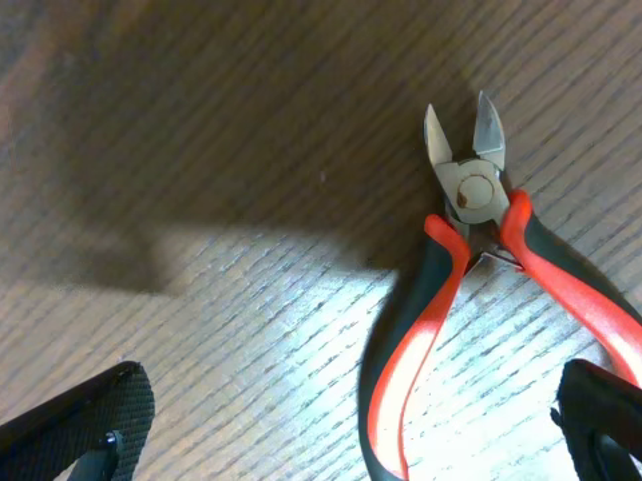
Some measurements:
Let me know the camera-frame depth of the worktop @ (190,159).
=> 4.4 inches
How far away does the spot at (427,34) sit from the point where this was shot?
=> 3.9 inches
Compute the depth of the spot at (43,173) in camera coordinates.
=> 4.5 inches
